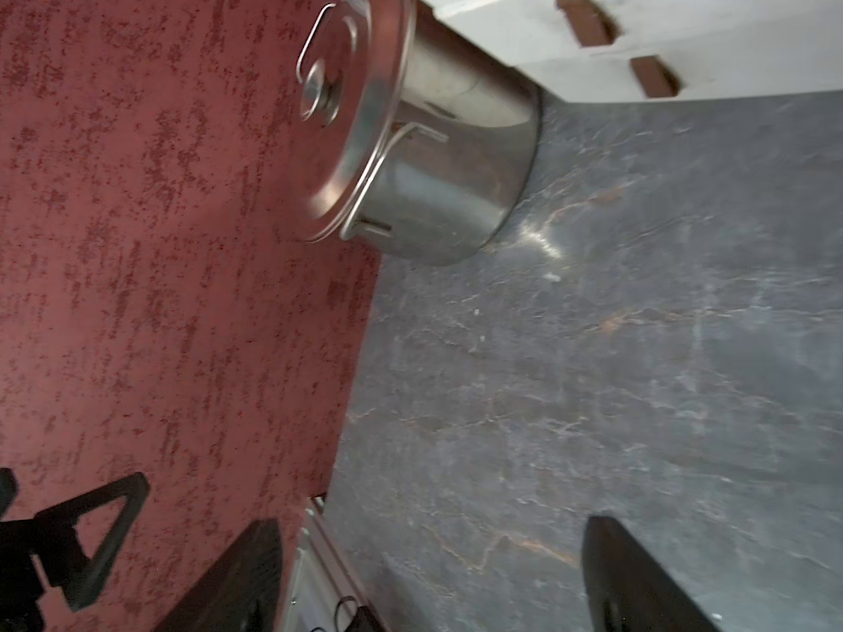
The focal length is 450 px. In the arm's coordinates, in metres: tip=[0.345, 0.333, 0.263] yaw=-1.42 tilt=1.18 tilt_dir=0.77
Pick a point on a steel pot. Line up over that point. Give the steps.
Steel pot: pixel (417, 129)
Going straight down, the gripper lands at: (826, 513)
Gap right in the picture ~ -0.160 m
Gap up in the picture ~ 0.264 m
Picture right, in the arm's axes = (cos(yaw), sin(yaw)) = (cos(-1.42), sin(-1.42)) = (0.150, -0.989)
Picture up, in the arm's axes = (-sin(yaw), cos(yaw)) = (0.989, 0.150)
Move = gap right * picture right + gap up * picture up = -0.160 * (0.150, -0.989) + 0.264 * (0.989, 0.150) = (0.237, 0.198) m
New position = tip + move = (0.345, 0.333) + (0.237, 0.198) = (0.582, 0.531) m
Length of the move = sqrt(0.237**2 + 0.198**2) = 0.309 m
Lined up already (within 0.02 m)? 0.309 >= 0.02, so no
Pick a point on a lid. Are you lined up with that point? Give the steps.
Lid: pixel (355, 46)
Going straight down, the gripper lands at: (826, 513)
Gap right in the picture ~ -0.186 m
Gap up in the picture ~ 0.343 m
Picture right, in the arm's axes = (cos(yaw), sin(yaw)) = (cos(-1.42), sin(-1.42)) = (0.150, -0.989)
Picture up, in the arm's axes = (-sin(yaw), cos(yaw)) = (0.989, 0.150)
Move = gap right * picture right + gap up * picture up = -0.186 * (0.150, -0.989) + 0.343 * (0.989, 0.150) = (0.311, 0.235) m
New position = tip + move = (0.345, 0.333) + (0.311, 0.235) = (0.656, 0.568) m
Length of the move = sqrt(0.311**2 + 0.235**2) = 0.390 m
Lined up (within 0.02 m)? 0.390 >= 0.02, so no
